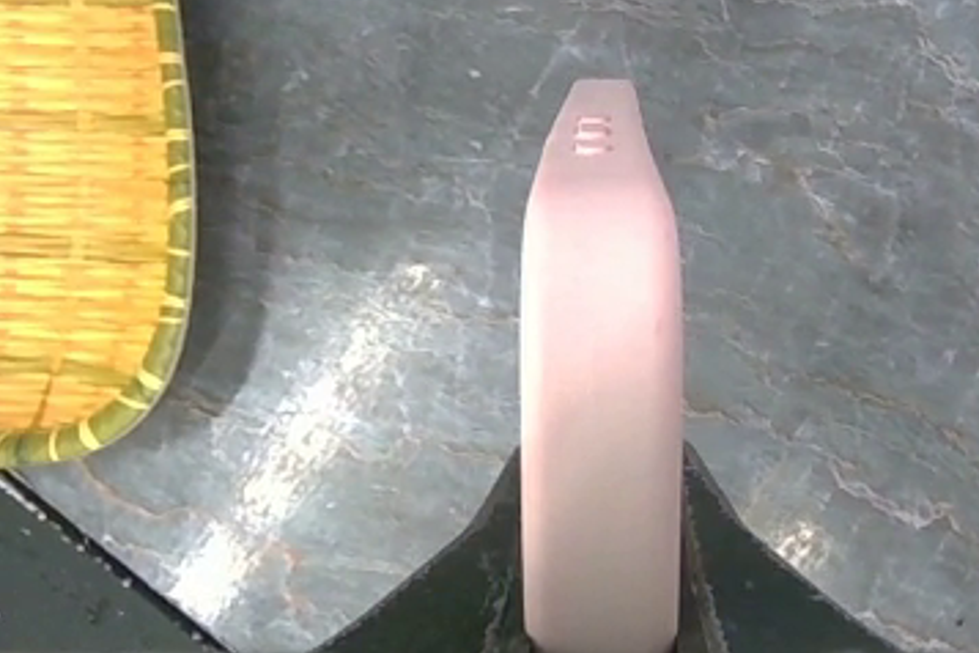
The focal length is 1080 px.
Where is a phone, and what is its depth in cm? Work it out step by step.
Location: (599, 338)
Edges: (519, 522), (678, 522)
Size in the image = 678 - 519 = 159 px
True size ≈ 1.3 cm
Depth = focal length × true size / size in the image = 1080 × 1.3 / 159 = 8.8 cm
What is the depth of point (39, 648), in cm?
38.2
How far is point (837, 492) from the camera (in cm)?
36.7
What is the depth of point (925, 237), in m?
0.372
